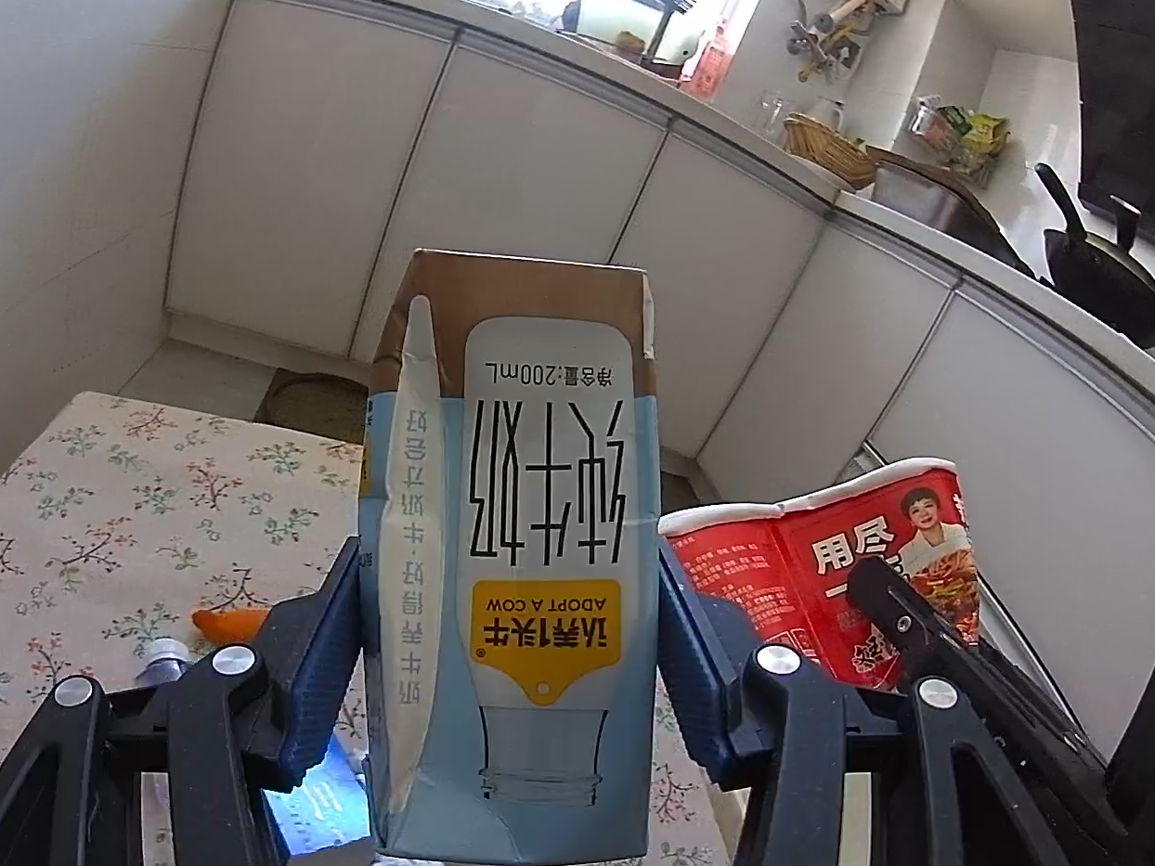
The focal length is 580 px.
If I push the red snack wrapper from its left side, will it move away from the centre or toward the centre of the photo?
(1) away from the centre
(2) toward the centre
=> 1
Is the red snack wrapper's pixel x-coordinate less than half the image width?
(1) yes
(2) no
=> 2
